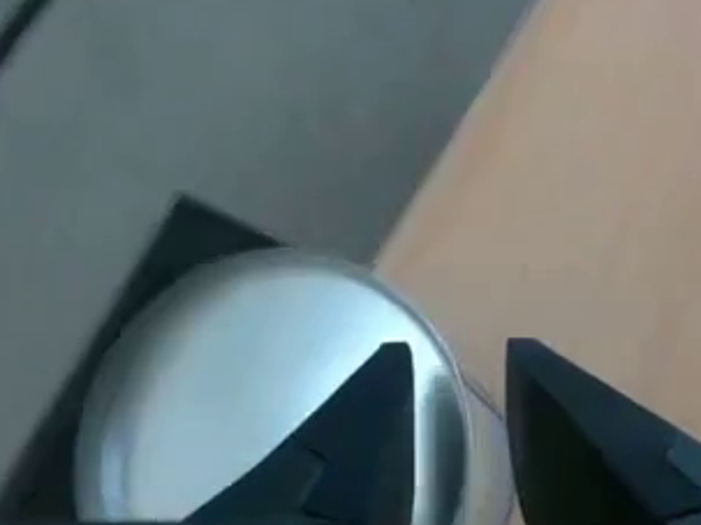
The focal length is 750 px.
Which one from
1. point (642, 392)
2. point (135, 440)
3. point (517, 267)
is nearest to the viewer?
point (135, 440)

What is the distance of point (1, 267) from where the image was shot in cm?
126.5

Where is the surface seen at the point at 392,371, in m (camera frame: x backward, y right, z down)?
(-0.094, 0.005, 0.014)

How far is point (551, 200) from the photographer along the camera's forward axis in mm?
229

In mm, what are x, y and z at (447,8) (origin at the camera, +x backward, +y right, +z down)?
(-1148, 152, -396)

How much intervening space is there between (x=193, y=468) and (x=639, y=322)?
136 millimetres

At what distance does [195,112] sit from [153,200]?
0.160m

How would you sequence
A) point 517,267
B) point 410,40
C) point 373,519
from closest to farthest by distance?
point 373,519, point 517,267, point 410,40

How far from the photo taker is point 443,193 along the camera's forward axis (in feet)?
0.787

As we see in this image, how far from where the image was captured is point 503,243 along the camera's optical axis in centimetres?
22.9

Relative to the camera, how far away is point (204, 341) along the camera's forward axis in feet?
0.456

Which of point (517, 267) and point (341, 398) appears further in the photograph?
point (517, 267)

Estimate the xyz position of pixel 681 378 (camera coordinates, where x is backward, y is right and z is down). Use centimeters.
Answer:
(-20.3, 9.2, 3.2)

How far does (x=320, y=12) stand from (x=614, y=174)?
1.071 m

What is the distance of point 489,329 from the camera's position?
223 millimetres

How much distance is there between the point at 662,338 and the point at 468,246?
63 millimetres

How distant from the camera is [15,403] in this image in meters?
1.173

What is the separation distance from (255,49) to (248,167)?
0.704ft

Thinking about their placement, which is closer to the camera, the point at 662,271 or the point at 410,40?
the point at 662,271

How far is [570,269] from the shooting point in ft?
0.725

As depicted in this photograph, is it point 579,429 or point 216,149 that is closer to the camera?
point 579,429

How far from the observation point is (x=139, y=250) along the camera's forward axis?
118.7cm
